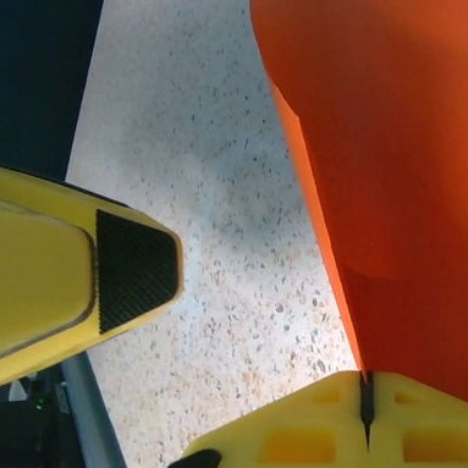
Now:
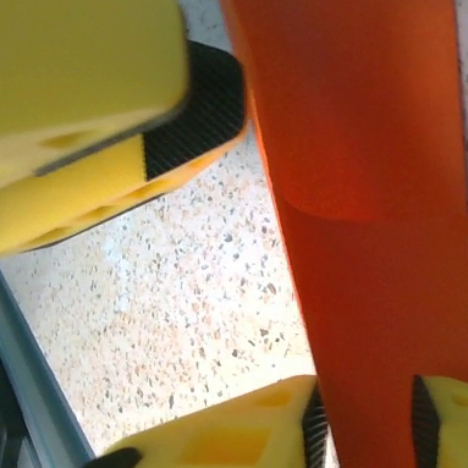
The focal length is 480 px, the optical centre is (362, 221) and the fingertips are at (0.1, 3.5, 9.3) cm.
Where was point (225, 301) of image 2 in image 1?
[275, 374]
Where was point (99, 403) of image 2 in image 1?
[153, 467]
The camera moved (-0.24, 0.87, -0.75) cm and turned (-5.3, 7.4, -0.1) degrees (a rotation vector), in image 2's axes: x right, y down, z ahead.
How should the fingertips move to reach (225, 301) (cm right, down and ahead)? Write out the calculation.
In image 1: (275, 374)
Lens distortion: small
With the camera's turn undone = (275, 374) rotated by (5.3, -7.4, 0.1) degrees = (212, 330)
Parallax in y = 330 - 301 = 29 px
Pixels from centre = 330 - 221 = 109 px
Depth = (focal length * move down - pixels from centre * move ahead) / parallax = (480 * 0.87 - 109 * (-0.75)) / 29 = (417.6 - (-81.75)) / 29 = 499.35 / 29 = 17.2 cm
Right of the camera = (x - centre x) * depth / focal length = (225 - 362) * 17.2 / 480 = -4.9 cm
Down from the camera = (y - centre y) * depth / focal length = (301 - 221) * 17.2 / 480 = 2.9 cm
Offset = (right, down, depth) - fingertips = (-4.9, 2.9, 17.2) - (0.1, 3.5, 9.3) = (-5.0, -0.6, 7.9) cm
Would the fingertips close on that exact spot? no
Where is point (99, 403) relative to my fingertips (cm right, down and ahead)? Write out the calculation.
In image 1: (153, 467)
Lens distortion: small
With the camera's turn undone = (153, 467) rotated by (5.3, -7.4, 0.1) degrees = (85, 427)
Parallax in y = 427 - 403 = 24 px
Pixels from centre = 427 - 221 = 206 px
Depth = (focal length * move down - pixels from centre * move ahead) / parallax = (480 * 0.87 - 206 * (-0.75)) / 24 = (417.6 - (-154.5)) / 24 = 572.1 / 24 = 23.8 cm
Right of the camera: about -13.2 cm
Down from the camera: about 9.2 cm
Offset = (right, down, depth) - fingertips = (-13.2, 9.2, 23.8) - (0.1, 3.5, 9.3) = (-13.3, 5.7, 14.5) cm
Would the fingertips close on that exact spot? no
